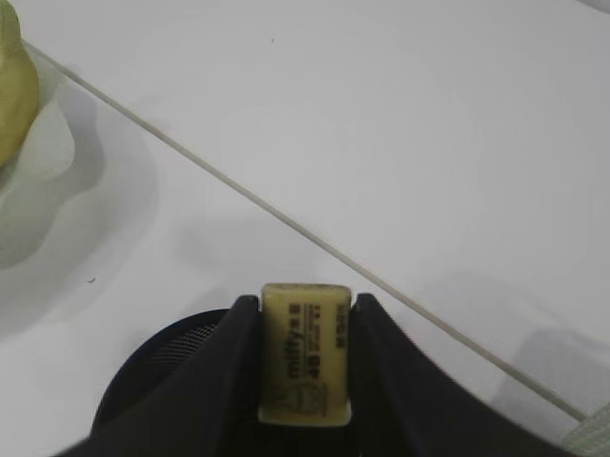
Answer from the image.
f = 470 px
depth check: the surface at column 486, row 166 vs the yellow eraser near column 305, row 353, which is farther The surface at column 486, row 166
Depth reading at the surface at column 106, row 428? 6.7 centimetres
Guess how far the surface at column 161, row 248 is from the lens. 30.2 centimetres
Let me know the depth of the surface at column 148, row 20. 44.5 centimetres
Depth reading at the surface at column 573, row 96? 49.8 centimetres
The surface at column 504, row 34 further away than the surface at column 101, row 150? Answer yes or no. Yes
